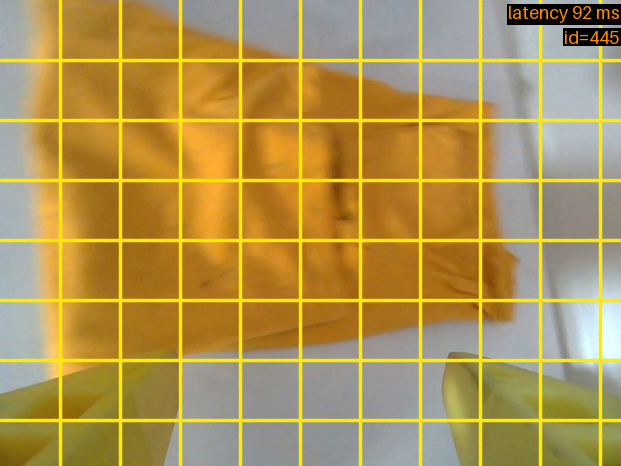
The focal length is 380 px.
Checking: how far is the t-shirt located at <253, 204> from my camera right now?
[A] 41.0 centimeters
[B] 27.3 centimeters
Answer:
B
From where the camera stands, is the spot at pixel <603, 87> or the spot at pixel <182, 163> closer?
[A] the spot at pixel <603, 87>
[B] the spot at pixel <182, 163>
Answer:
B
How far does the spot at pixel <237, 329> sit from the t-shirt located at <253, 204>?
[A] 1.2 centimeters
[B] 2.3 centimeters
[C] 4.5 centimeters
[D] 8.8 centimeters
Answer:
D
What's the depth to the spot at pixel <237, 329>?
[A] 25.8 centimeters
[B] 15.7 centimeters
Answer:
A
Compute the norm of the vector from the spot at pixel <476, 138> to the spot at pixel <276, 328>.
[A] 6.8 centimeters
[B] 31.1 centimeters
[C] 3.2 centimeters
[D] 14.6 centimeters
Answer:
B
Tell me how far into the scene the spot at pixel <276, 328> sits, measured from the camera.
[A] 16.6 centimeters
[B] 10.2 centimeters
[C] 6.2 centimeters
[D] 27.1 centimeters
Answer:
D
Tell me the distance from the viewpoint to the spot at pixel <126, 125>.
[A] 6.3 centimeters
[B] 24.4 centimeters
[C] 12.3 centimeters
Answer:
B
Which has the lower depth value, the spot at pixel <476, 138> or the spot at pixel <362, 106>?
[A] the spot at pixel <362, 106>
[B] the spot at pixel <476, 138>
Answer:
A
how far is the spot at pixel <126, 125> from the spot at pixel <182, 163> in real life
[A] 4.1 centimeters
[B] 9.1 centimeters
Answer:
A
